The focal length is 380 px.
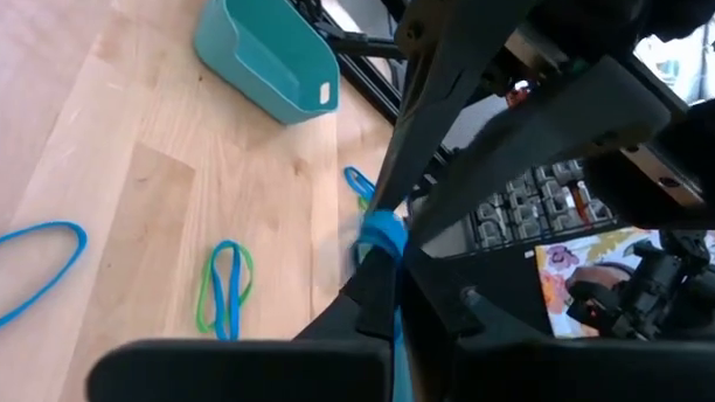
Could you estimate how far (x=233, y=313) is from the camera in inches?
11.39

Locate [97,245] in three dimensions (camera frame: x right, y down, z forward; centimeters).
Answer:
(-15.9, 2.7, 23.0)

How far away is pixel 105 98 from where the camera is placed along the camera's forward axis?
26.4cm

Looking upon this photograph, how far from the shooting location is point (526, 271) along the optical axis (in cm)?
222.2

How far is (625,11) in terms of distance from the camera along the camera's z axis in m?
0.108

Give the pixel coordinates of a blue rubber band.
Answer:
(382, 235)

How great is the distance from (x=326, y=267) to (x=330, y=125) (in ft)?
0.659

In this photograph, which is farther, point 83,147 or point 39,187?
point 83,147

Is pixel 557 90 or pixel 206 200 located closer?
pixel 557 90

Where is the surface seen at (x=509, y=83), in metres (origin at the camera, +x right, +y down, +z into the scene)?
(0.058, -0.045, 0.144)

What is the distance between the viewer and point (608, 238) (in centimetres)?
209.5

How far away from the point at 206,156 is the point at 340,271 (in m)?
0.193

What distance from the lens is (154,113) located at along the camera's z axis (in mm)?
293

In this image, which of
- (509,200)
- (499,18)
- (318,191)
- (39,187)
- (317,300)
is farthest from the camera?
(509,200)

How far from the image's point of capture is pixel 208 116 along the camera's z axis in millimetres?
338

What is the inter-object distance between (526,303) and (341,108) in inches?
79.58

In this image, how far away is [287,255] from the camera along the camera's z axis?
1.199ft

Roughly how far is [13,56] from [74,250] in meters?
0.122
